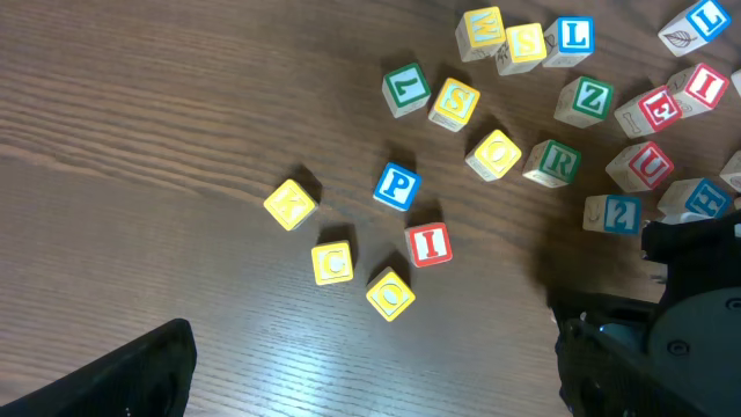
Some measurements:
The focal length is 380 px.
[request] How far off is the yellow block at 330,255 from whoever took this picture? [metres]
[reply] 0.296 m
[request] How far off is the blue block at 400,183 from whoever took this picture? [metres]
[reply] 0.299 m
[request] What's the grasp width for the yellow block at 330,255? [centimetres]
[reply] 2.9 cm
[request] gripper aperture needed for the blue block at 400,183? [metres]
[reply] 0.030 m
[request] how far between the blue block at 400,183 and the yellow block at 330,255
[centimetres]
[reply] 7.9 cm
